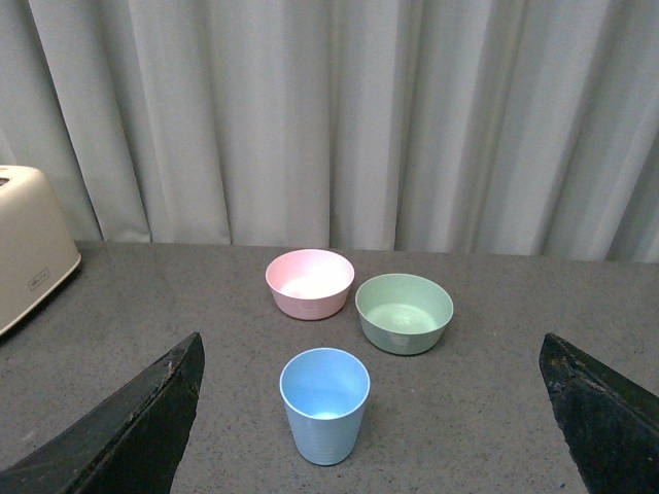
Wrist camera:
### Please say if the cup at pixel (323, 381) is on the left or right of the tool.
Left, no doubt.

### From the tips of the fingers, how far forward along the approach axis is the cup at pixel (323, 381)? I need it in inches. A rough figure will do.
The cup at pixel (323, 381) is 8in ahead.

